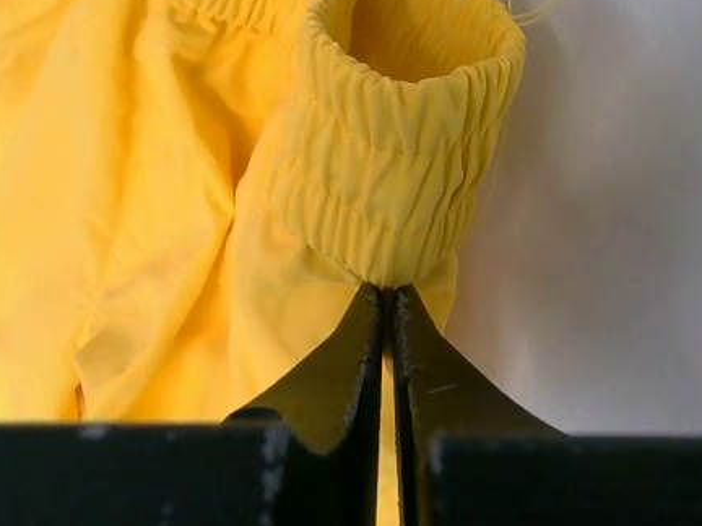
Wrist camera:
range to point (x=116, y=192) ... 30.6 centimetres.
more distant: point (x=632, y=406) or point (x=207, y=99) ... Point (x=207, y=99).
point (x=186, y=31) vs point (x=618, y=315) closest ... Point (x=618, y=315).
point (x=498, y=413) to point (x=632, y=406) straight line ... 10.5 centimetres.
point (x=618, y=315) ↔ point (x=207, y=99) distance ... 18.2 centimetres.
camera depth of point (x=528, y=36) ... 18.9 centimetres.
